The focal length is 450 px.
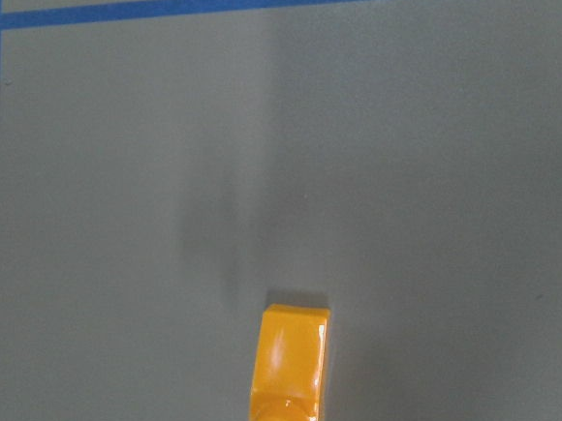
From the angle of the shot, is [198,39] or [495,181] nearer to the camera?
[495,181]

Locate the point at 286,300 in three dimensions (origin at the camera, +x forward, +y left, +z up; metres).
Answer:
(0.235, -0.003, -0.047)

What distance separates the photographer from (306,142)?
0.766 ft

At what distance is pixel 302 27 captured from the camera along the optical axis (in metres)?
0.23

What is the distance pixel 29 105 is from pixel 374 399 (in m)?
0.25

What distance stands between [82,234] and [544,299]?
0.801 ft

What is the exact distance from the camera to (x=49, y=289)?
0.856 feet

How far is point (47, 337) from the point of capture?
261 millimetres

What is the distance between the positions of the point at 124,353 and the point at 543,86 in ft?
0.84

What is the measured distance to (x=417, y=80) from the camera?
0.22m

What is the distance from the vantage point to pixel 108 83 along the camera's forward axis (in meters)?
0.25

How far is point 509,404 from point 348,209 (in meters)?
0.12

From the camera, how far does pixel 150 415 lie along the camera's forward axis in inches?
9.79

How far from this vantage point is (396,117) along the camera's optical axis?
0.23 metres

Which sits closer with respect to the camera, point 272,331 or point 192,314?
point 272,331

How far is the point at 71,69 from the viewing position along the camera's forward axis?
25.8cm

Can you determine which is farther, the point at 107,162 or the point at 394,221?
the point at 107,162

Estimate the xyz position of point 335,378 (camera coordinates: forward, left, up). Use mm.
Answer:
(230, -28, -86)

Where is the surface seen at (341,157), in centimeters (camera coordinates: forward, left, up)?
(23.0, -3.1, 2.7)

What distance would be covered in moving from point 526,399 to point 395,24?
19.4 cm

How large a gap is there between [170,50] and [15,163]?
0.377 feet
